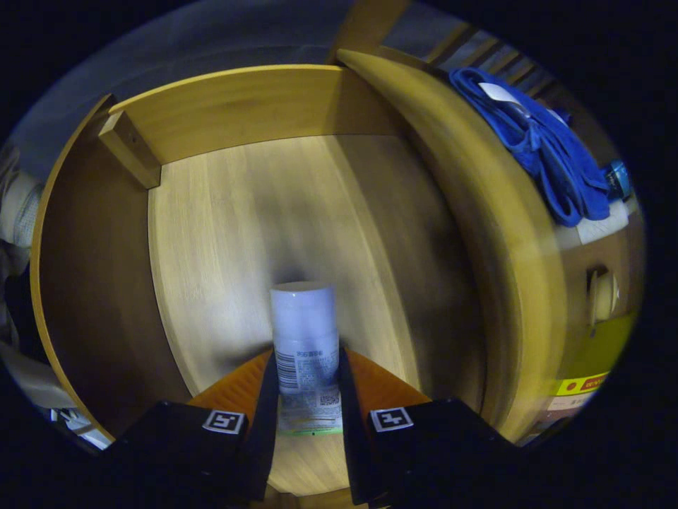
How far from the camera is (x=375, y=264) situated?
0.651 ft

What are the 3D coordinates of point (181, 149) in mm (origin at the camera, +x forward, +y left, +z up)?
(165, 150, 123)

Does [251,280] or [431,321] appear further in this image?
[431,321]

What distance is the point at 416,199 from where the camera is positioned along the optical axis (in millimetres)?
228

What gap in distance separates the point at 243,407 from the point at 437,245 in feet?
0.717

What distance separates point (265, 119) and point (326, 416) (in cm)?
26.5

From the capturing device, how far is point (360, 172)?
0.222 m

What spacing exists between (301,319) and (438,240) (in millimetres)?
171

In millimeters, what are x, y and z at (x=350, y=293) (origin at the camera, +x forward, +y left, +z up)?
(187, -10, -37)

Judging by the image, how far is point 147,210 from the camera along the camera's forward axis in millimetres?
164

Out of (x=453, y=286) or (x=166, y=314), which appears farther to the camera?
(x=453, y=286)

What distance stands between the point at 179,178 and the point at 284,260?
145mm

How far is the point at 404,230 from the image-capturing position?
0.214 metres

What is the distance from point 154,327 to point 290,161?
21.4 centimetres

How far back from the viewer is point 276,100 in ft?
0.489

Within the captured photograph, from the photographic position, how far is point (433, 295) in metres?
0.204

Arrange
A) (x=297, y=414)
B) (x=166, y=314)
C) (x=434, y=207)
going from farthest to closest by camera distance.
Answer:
1. (x=434, y=207)
2. (x=166, y=314)
3. (x=297, y=414)

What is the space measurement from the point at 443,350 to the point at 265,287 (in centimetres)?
18.0

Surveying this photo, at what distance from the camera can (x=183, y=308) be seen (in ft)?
0.498

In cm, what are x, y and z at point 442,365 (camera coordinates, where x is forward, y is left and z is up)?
(18.7, -10.6, -12.2)

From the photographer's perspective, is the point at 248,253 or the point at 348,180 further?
the point at 348,180

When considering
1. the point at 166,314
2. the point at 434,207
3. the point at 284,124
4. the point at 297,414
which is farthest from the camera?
the point at 434,207

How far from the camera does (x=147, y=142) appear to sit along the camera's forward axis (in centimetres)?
13.1
